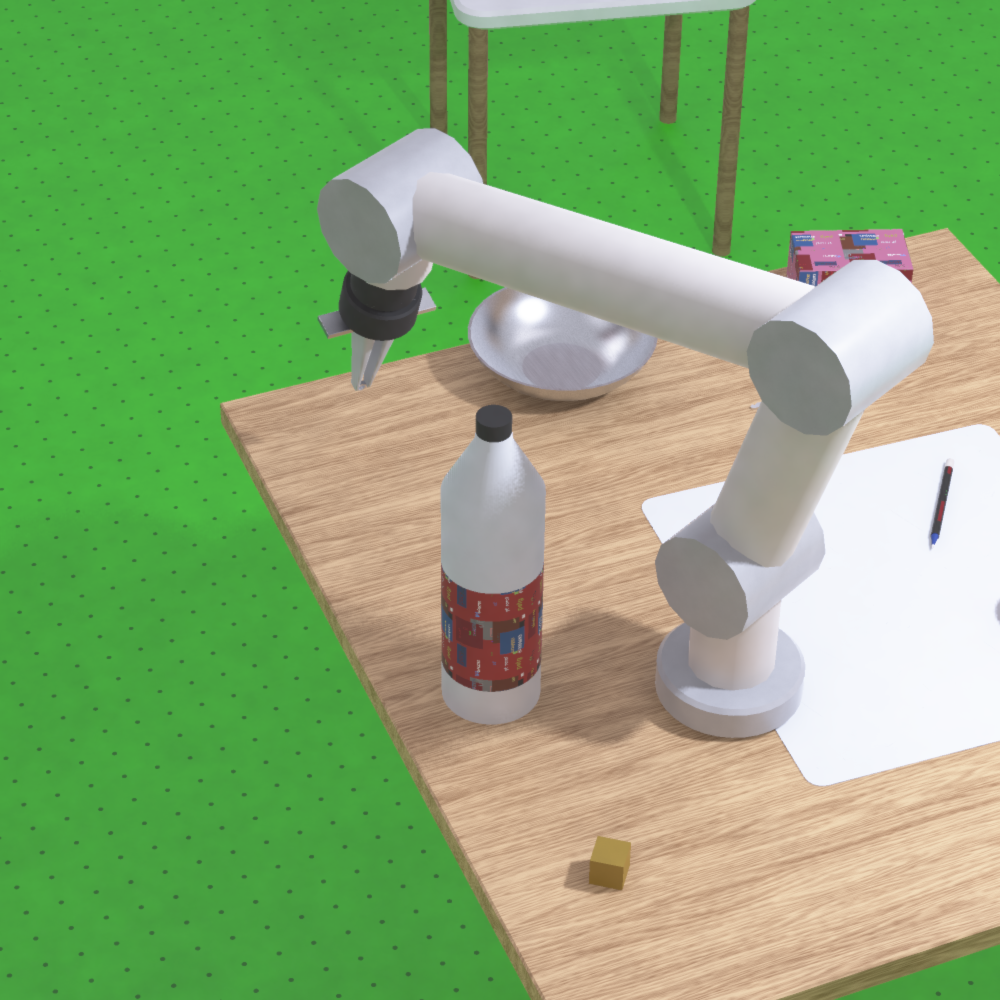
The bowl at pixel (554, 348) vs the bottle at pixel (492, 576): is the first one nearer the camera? No.
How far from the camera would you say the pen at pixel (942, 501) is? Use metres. ~2.61 m.
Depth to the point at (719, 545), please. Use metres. ~2.26 m.
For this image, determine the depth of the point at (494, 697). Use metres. ~2.37 m.
